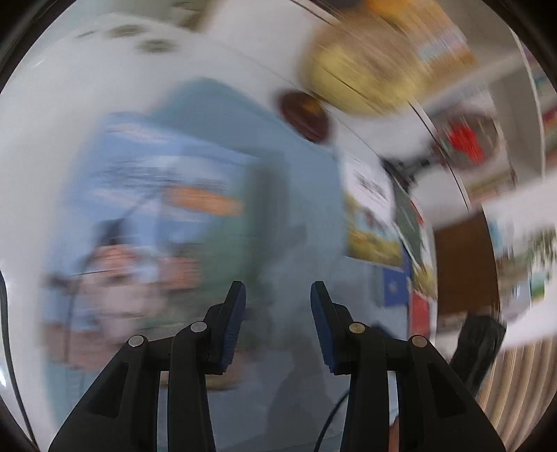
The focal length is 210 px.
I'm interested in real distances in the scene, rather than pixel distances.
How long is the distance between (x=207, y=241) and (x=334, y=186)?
0.770ft

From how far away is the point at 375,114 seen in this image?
0.255m

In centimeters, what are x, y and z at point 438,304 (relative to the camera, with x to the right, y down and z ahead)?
(59.7, 26.9, 58.8)

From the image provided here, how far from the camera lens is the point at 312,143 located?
0.339 meters

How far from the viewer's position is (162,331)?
12.4 cm

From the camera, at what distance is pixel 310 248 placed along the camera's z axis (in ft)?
0.857

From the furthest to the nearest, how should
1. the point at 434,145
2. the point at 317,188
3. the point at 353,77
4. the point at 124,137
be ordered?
the point at 434,145
the point at 317,188
the point at 353,77
the point at 124,137

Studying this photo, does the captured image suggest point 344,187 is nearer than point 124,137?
No

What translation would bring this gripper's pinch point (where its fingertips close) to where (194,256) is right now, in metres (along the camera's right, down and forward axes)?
(-0.064, -0.016, 0.028)

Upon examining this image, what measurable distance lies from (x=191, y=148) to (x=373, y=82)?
0.757 ft

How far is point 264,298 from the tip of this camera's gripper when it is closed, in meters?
0.085

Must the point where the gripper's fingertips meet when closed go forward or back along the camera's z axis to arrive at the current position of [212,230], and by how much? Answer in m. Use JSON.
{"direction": "forward", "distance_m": 0.044}

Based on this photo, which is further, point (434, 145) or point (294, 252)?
point (434, 145)

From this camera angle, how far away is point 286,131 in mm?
308

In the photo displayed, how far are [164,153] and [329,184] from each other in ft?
0.809

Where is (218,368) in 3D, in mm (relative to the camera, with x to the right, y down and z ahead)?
(-21, 50, 65)

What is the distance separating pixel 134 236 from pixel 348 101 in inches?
11.73

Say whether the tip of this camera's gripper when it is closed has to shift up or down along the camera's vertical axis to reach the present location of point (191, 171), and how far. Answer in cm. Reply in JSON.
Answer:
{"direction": "up", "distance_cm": 8.7}

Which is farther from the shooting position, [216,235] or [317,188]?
[317,188]

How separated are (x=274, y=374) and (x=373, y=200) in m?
0.337

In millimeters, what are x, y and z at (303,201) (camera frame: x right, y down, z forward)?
(35, -39, 278)

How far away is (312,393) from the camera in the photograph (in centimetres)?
20.2

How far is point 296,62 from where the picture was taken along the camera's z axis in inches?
13.51

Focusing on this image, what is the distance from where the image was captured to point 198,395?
0.149ft

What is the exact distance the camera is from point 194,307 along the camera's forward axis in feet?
0.474

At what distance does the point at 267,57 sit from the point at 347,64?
24.2cm

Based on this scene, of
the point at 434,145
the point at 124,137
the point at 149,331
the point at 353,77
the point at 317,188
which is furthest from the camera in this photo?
the point at 434,145
